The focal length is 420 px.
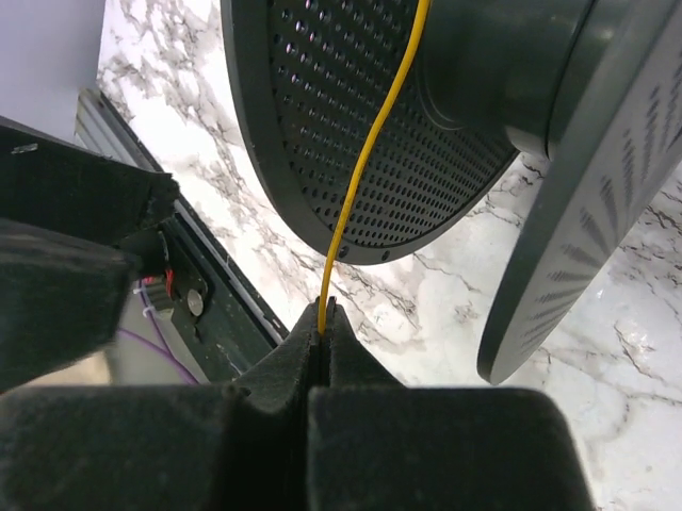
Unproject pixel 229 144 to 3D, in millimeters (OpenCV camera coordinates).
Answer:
(-108, -107, 395)

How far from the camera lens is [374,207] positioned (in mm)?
141

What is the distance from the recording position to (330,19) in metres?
0.087

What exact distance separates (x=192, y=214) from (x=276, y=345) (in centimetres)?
17.6

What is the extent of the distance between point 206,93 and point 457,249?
29.4 centimetres

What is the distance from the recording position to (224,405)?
0.120 feet

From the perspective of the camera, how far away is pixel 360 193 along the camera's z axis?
0.130 m

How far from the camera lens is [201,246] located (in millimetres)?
463

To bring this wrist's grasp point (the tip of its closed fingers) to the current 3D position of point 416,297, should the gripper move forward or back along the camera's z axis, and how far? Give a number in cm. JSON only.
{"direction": "forward", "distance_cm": 13.9}

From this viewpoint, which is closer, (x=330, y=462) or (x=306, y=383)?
(x=330, y=462)

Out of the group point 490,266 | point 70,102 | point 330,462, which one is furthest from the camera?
point 70,102

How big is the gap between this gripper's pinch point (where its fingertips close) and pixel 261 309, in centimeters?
28.0

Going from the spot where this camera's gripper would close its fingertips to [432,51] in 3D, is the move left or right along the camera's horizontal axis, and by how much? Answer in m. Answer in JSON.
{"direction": "right", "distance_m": 0.031}

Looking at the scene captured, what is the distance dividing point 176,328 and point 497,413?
54.7 centimetres

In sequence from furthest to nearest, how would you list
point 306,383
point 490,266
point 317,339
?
point 490,266 > point 317,339 > point 306,383

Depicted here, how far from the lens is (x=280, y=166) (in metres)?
0.099

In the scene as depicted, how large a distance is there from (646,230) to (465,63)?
145mm

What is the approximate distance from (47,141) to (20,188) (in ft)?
0.051

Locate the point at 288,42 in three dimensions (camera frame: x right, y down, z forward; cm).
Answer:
(-1.1, -4.4, 8.4)

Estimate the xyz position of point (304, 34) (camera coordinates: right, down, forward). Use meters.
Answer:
(-0.008, -0.046, 0.085)

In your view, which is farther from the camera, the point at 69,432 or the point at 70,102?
the point at 70,102

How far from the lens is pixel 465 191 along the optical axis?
179 mm

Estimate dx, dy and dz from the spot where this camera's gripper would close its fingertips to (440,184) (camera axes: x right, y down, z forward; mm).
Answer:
(43, -48, 11)

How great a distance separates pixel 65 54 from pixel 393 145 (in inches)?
24.39

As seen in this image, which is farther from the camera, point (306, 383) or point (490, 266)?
point (490, 266)

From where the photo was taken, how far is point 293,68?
0.288 feet

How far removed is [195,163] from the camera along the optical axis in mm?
438
